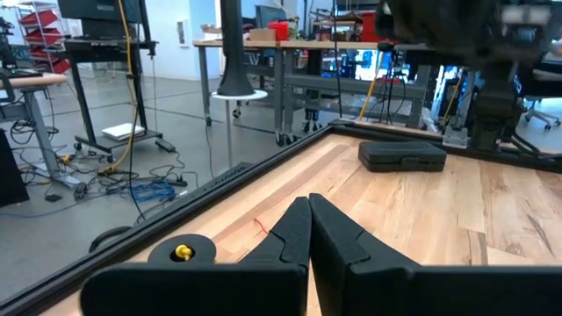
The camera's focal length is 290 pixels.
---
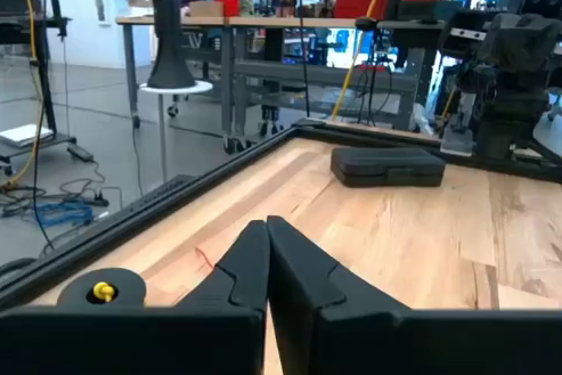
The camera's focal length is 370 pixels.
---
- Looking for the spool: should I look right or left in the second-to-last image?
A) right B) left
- B
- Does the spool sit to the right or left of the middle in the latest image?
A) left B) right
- A
